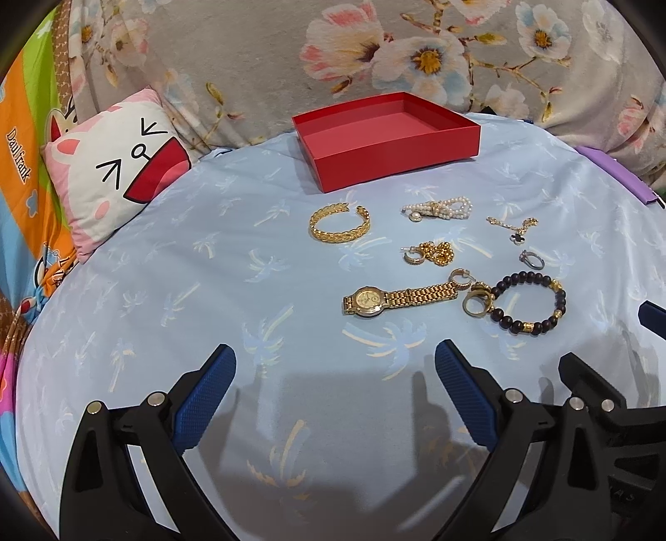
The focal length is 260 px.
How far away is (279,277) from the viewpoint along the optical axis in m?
0.206

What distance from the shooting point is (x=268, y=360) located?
151 millimetres

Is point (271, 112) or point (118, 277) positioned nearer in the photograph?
point (118, 277)

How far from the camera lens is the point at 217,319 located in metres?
0.182

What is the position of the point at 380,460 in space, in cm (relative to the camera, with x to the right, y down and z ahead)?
(2.3, 9.3, 9.8)

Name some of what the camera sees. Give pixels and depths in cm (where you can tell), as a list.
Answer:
- empty red box (416,154): 29.2 cm
- clover chain (512,227)
- gold watch (396,299): 16.8 cm
- silver ring (532,259)
- cartoon cushion (113,167)
- gold bangle (339,223)

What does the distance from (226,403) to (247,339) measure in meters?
0.049

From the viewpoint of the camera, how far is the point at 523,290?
0.499 ft

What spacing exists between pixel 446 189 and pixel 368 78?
36.1 cm

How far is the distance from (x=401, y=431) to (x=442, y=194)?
244 millimetres

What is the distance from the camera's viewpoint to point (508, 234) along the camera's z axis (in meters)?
0.200

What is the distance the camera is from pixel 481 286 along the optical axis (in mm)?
155

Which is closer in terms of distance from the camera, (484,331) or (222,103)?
(484,331)

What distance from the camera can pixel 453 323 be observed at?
149mm

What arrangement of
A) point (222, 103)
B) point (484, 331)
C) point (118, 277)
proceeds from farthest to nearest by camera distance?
1. point (222, 103)
2. point (118, 277)
3. point (484, 331)

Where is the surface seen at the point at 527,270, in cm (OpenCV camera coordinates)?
(15.7, 0.0, 16.4)

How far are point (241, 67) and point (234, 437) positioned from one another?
62.4cm

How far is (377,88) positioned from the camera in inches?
17.82
